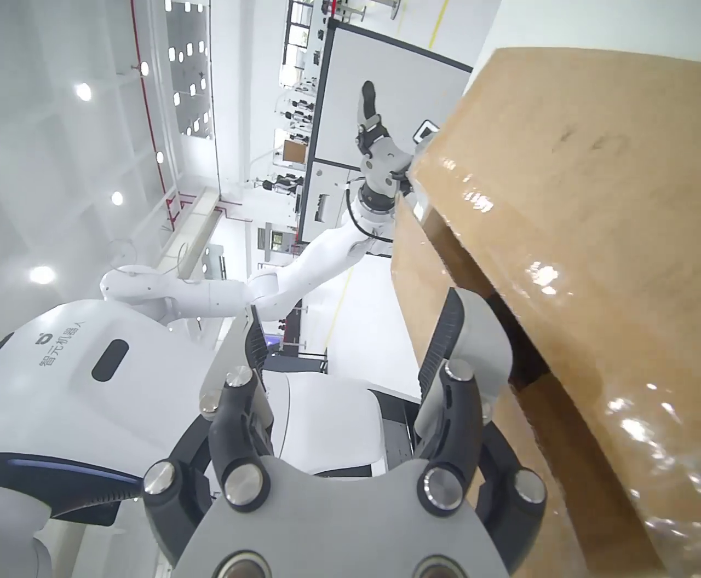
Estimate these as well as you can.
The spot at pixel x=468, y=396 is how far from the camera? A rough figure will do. Around 8 cm
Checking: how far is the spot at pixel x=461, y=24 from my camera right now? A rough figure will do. Around 150 cm
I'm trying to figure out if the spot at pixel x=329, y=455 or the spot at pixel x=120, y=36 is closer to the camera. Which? The spot at pixel x=329, y=455
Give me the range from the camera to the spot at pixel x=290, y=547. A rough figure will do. Around 5 cm
